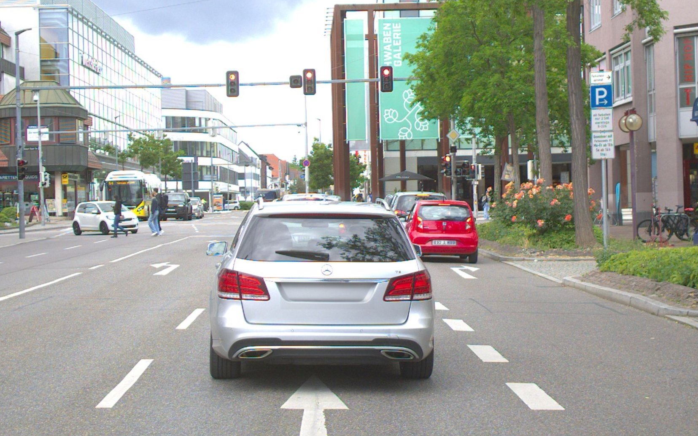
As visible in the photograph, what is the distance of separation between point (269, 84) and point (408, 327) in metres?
47.3

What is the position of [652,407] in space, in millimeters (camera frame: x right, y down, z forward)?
(2251, 1394, 10737)

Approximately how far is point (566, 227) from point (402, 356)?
1072 inches

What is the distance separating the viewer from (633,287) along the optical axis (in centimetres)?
2269

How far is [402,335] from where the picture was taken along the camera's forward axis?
1080 cm

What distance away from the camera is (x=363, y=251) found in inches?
430

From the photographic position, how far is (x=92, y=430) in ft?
30.8

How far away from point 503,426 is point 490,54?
118 feet

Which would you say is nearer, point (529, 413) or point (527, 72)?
point (529, 413)

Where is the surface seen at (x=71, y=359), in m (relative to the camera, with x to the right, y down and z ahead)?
(-2.57, 1.30, 13.37)

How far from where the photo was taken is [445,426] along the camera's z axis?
1002 cm

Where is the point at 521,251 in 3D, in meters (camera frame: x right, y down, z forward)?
(4.27, 0.82, 35.91)

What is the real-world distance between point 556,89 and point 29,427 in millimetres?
32874

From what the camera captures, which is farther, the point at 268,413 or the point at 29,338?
the point at 29,338

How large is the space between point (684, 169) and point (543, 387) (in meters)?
42.0

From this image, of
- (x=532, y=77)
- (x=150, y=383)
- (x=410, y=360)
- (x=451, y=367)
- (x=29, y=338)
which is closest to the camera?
(x=410, y=360)

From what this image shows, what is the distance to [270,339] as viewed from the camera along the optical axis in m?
10.7

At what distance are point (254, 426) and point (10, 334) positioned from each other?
675cm

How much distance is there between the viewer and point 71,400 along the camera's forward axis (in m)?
10.7

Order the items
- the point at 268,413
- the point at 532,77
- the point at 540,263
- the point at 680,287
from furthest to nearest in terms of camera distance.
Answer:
the point at 532,77, the point at 540,263, the point at 680,287, the point at 268,413

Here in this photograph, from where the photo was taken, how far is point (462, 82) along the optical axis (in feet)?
152

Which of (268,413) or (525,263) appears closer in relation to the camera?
(268,413)

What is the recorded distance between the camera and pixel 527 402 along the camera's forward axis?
10.9 meters
